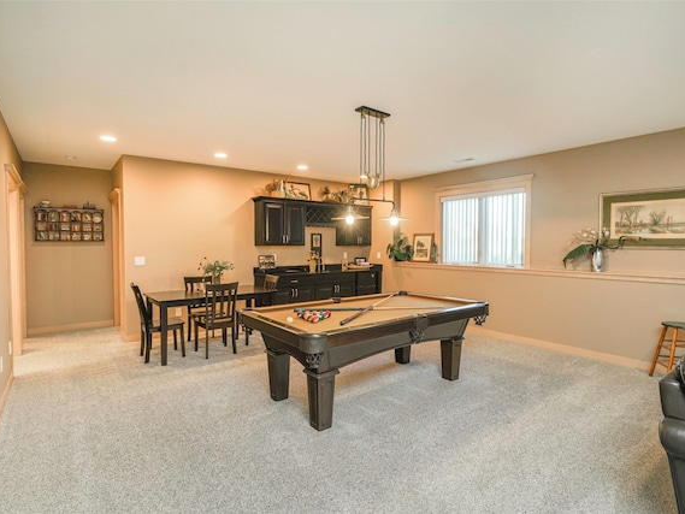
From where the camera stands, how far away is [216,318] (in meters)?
4.87

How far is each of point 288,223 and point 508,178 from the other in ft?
11.8

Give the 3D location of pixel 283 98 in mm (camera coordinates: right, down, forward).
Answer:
(-509, -1370, 3261)

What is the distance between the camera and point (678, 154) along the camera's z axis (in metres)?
4.19

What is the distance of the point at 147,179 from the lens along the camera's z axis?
5.42 metres

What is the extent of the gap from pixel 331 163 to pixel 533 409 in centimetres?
419

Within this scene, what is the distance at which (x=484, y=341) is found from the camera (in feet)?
17.7

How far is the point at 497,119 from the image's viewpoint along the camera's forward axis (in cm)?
384

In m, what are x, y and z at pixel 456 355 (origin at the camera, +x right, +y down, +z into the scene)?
(1.17, 1.01, 3.87)

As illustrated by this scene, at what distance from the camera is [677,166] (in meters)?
4.20

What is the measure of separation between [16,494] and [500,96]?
433cm

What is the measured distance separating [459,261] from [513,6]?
191 inches

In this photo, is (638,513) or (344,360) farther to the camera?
(344,360)

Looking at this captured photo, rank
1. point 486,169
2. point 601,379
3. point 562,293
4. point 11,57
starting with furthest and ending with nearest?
point 486,169, point 562,293, point 601,379, point 11,57

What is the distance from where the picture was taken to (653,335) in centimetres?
428

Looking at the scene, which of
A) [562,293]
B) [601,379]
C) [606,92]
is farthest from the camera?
[562,293]

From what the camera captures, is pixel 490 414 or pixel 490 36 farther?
pixel 490 414

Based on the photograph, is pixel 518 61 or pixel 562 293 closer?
pixel 518 61

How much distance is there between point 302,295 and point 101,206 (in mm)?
3675

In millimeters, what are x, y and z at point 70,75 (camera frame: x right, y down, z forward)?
(-2038, -1361, 2824)

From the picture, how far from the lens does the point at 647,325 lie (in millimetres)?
4314

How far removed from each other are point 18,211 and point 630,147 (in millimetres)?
7692

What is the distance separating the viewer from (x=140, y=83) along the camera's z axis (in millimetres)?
2961
